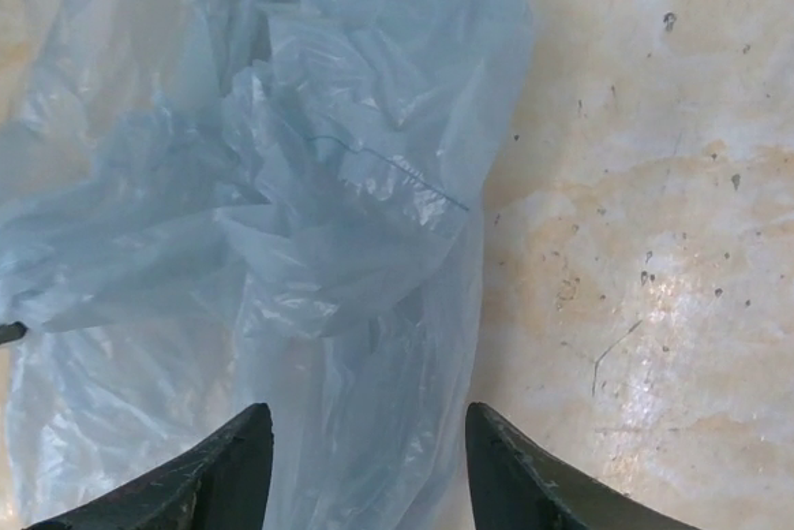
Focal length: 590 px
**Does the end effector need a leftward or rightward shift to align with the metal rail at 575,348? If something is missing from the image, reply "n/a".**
n/a

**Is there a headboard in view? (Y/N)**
N

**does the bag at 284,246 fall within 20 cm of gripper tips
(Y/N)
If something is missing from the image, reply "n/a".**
Y

